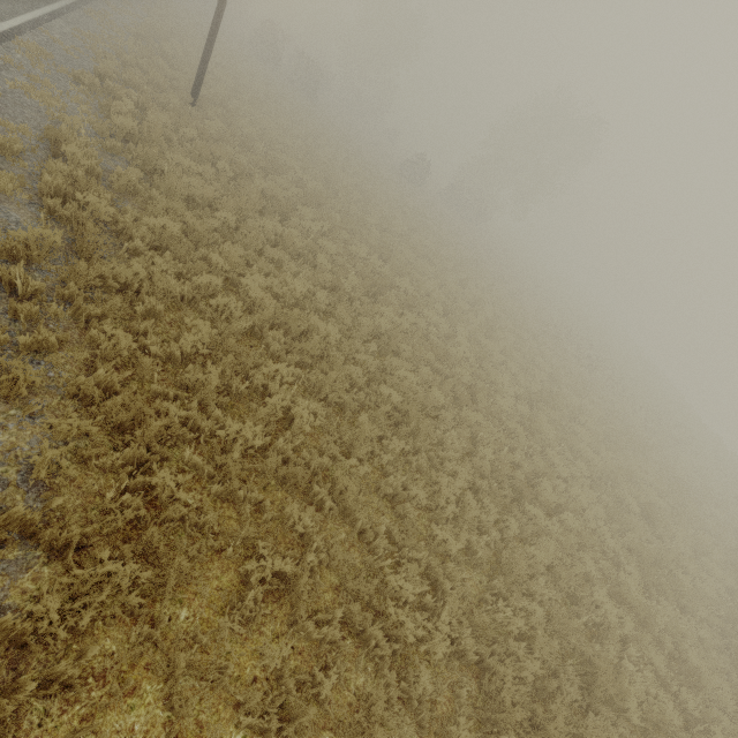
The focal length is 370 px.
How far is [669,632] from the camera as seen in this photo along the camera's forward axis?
8305mm

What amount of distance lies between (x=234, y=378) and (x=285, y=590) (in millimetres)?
3202

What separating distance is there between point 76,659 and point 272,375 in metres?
4.24

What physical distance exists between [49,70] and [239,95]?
1184 centimetres

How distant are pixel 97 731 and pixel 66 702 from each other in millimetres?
354

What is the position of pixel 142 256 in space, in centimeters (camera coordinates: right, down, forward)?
(-412, -204, 670)

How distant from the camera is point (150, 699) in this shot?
337cm

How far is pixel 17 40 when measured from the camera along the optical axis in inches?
394

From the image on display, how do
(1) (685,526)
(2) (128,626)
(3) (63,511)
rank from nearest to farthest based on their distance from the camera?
1. (2) (128,626)
2. (3) (63,511)
3. (1) (685,526)

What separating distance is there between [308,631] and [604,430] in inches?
615

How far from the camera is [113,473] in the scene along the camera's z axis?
175 inches

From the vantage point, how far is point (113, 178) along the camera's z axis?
799cm

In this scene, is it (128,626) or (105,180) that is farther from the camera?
(105,180)

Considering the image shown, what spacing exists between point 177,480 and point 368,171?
90.9ft

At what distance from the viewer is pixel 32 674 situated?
3059 millimetres

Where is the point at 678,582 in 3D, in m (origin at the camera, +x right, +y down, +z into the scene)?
(7.81, 5.40, 9.31)

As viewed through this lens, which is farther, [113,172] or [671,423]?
[671,423]

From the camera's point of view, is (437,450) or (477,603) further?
(437,450)

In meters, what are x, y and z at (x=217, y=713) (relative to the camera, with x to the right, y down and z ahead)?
(-1.46, 3.31, 3.54)

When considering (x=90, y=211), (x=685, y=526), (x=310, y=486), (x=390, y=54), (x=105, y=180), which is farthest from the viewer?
(x=390, y=54)

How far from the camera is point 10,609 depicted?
3.20 m

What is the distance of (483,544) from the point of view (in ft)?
22.4
